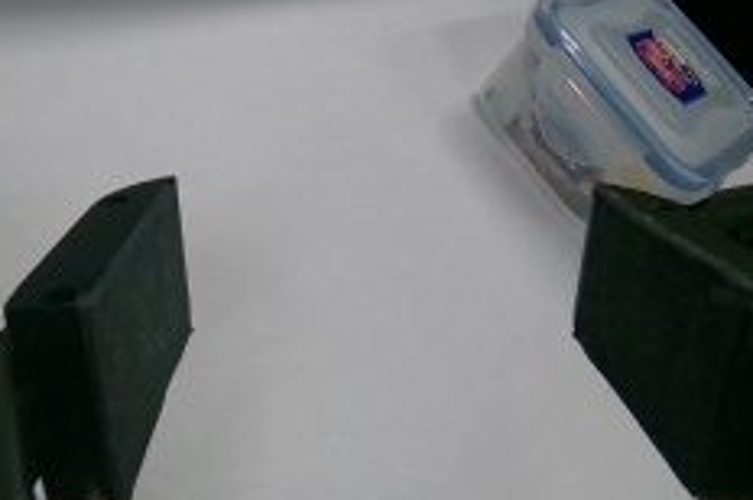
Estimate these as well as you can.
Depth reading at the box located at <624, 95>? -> 25.9 cm.
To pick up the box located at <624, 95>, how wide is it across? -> 9.4 cm.
